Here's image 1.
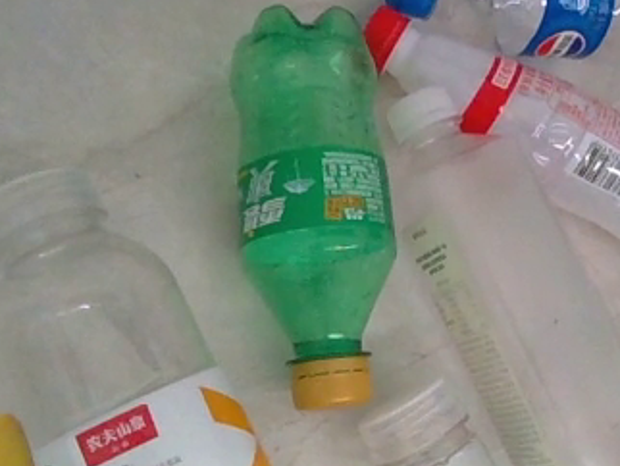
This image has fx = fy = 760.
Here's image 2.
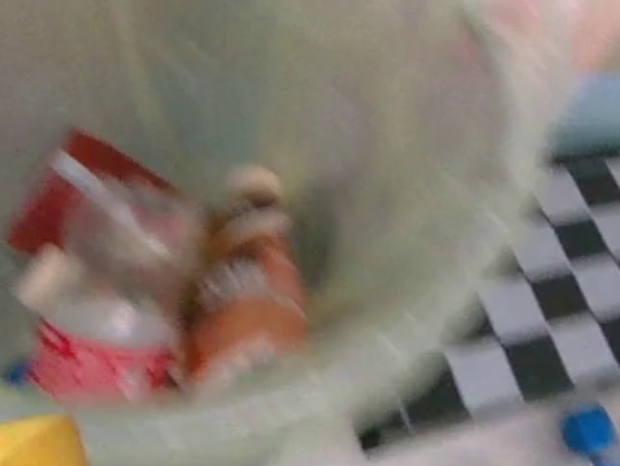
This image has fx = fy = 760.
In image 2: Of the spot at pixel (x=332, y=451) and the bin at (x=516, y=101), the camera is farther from the spot at pixel (x=332, y=451).
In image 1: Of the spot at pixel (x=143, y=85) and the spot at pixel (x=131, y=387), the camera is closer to the spot at pixel (x=131, y=387).
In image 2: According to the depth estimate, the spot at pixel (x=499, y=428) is 51.0 cm from the camera.
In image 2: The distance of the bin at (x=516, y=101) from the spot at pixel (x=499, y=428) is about 30.8 cm.
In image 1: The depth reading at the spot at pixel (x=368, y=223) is 28.5 cm.
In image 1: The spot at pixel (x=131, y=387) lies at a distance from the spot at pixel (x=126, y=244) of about 5.7 cm.
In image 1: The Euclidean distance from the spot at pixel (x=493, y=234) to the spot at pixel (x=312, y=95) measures 9.3 cm.
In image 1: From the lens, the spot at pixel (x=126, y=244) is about 27.6 cm away.
